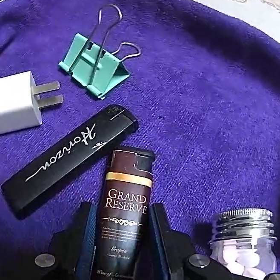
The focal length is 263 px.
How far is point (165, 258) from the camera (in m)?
0.080
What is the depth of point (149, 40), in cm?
18.5
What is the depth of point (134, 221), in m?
0.115
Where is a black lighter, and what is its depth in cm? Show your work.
Position in the image: (70, 155)
Endpoints: (8, 204), (129, 111)
Size in the image = √((129 − 8)² + (204 − 111)²) = 153 px
Physical size ≈ 8.0 cm
Depth = focal length × physical size ÷ size in the image = 263 × 8.0 ÷ 153 = 13.8 cm
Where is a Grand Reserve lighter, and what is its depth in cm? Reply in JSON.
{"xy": [127, 216], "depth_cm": 11.6}
